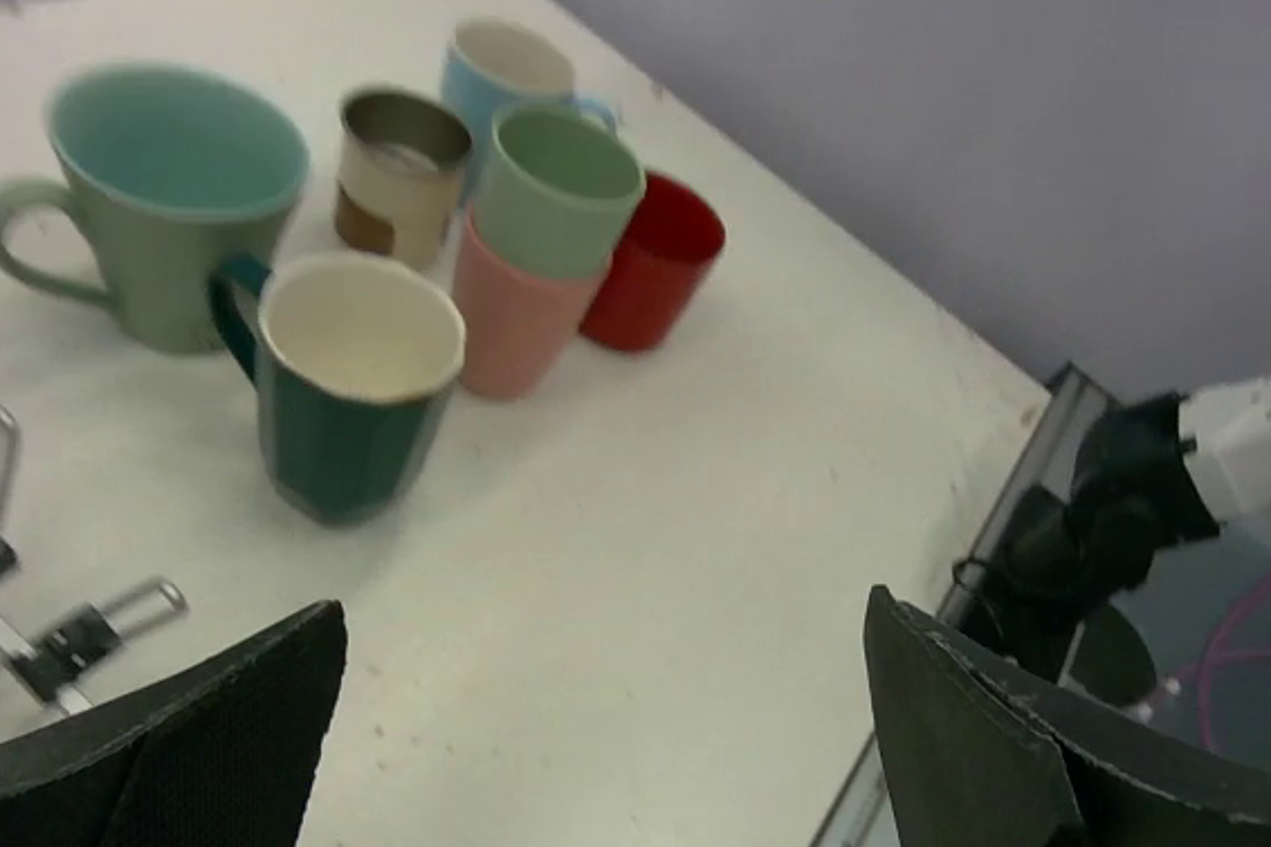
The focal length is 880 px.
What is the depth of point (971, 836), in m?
0.076
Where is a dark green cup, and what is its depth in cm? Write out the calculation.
Pixel: (353, 353)
Edges: (315, 257), (399, 495)
Apparent size = sqrt((399 - 315)^2 + (495 - 257)^2) = 252 px
Real size: about 11.2 cm
Depth = focal length * real size / apparent size = 880 * 11.2 / 252 = 39.1 cm
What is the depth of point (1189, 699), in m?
0.591
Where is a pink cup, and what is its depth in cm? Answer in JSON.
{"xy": [524, 315], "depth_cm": 45.2}
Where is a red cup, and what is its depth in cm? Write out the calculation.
Pixel: (638, 313)
Edges: (624, 349), (693, 193)
Apparent size = sqrt((693 - 624)^2 + (349 - 193)^2) = 171 px
Real size: about 11.2 cm
Depth = focal length * real size / apparent size = 880 * 11.2 / 171 = 57.6 cm
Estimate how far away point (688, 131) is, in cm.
78.2
